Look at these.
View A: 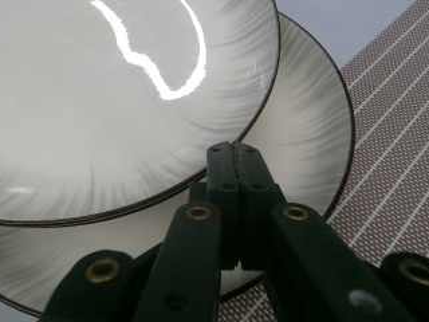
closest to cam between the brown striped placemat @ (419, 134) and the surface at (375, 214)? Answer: The surface at (375, 214) is nearer the lens.
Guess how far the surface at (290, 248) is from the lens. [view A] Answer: Roughly 6.1 centimetres.
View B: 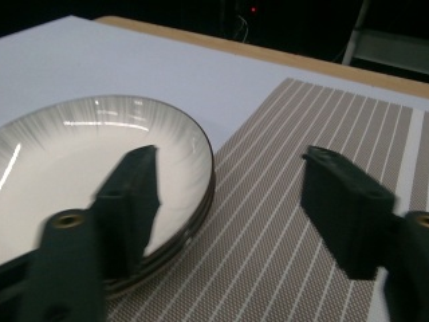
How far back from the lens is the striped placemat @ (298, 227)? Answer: Close to 21.6 centimetres.
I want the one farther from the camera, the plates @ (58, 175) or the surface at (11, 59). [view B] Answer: That would be the surface at (11, 59).
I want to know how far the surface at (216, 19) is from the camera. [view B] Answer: Close to 180.7 centimetres.
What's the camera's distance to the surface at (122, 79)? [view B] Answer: Close to 39.2 centimetres.
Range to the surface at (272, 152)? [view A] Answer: About 15.5 centimetres.
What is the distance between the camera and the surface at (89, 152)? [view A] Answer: About 16.8 centimetres from the camera.
